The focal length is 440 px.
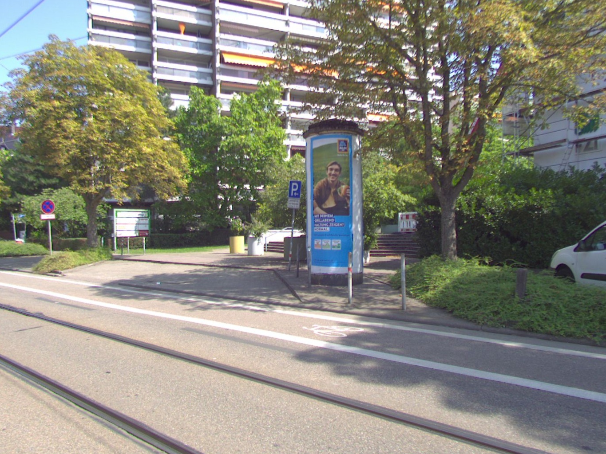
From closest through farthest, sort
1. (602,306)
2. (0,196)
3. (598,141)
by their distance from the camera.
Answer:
(602,306) < (598,141) < (0,196)

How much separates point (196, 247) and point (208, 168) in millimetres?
6380

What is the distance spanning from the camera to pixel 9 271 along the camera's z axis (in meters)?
20.0

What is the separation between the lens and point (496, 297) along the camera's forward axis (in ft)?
24.4

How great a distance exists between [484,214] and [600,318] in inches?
316

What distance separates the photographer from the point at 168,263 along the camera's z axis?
66.3 feet

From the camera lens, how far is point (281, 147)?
3217 cm

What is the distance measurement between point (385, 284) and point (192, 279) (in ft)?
20.9

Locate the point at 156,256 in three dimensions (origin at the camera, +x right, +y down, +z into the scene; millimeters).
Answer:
(-8852, 1717, 26389)

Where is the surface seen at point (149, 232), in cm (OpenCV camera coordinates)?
(-1344, 49, 3817)

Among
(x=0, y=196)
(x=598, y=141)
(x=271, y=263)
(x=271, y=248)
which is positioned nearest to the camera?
(x=271, y=263)

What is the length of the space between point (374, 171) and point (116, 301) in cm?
934

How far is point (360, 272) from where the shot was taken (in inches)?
458

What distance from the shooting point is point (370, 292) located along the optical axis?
10.3m

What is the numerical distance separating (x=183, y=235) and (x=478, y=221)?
88.0 feet

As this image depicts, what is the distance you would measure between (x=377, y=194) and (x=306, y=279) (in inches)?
217

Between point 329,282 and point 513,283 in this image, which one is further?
point 329,282

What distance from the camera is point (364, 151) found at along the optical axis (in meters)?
11.4

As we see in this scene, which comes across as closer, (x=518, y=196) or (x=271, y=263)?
(x=518, y=196)

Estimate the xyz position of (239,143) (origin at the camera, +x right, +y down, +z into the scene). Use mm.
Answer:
(-4197, -5377, 29075)

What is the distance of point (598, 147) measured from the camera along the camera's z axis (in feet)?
67.6

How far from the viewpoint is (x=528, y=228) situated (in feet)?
43.5

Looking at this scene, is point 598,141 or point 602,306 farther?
point 598,141
